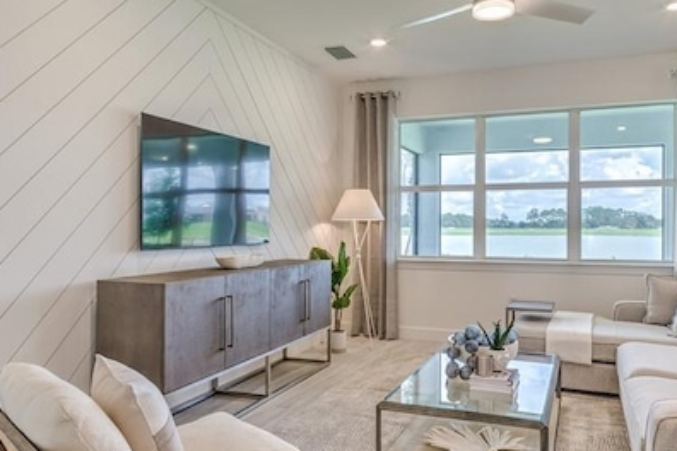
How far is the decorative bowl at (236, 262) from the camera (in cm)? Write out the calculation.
Edge pixels: (216, 262), (265, 259)
Physical size: about 33.1 cm
Apparent size = sqrt((265 - 216)^2 + (262 - 259)^2) = 49 px
Focal length: about 530 px
Depth = focal length * physical size / apparent size = 530 * 33.1 / 49 = 358.0 cm
